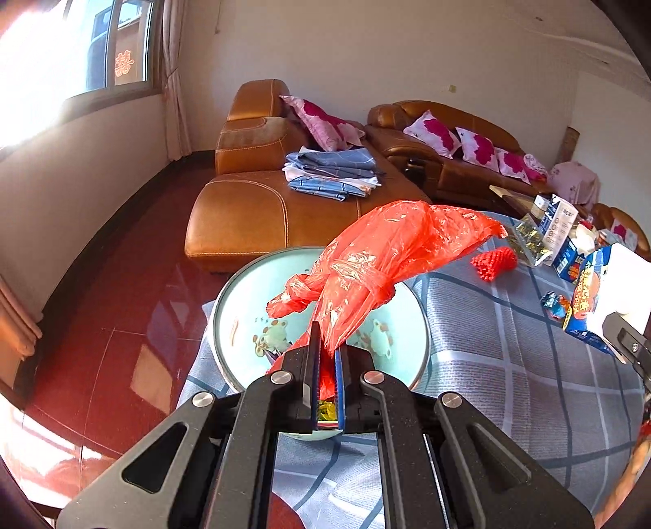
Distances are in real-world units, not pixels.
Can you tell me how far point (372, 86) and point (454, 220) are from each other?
2.666 meters

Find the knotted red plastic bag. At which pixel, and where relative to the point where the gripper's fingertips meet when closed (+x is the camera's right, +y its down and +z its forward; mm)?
(382, 264), offset (27, -36, -14)

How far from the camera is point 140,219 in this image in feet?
4.689

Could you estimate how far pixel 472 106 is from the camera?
6.940ft

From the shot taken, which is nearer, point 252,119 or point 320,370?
point 320,370

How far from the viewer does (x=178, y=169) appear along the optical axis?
81.11 inches

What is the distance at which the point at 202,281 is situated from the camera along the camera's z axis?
1056mm

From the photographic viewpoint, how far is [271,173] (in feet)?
3.345

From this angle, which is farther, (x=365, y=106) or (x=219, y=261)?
(x=365, y=106)

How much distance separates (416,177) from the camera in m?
1.745

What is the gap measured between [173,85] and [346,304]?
257.8 cm

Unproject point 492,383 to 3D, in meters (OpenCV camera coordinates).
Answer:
(0.149, 0.104, 0.171)

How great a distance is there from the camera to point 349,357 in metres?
0.092

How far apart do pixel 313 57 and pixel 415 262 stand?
2.638 m

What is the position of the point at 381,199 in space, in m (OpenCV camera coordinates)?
(0.212, -0.264, 0.933)

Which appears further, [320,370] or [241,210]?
[241,210]

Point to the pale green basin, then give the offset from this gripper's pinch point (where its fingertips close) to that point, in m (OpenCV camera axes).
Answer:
(252, 301), offset (-0.090, 0.007, 0.169)

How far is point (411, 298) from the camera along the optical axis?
269 mm

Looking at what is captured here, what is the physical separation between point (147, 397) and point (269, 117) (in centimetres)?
134.1
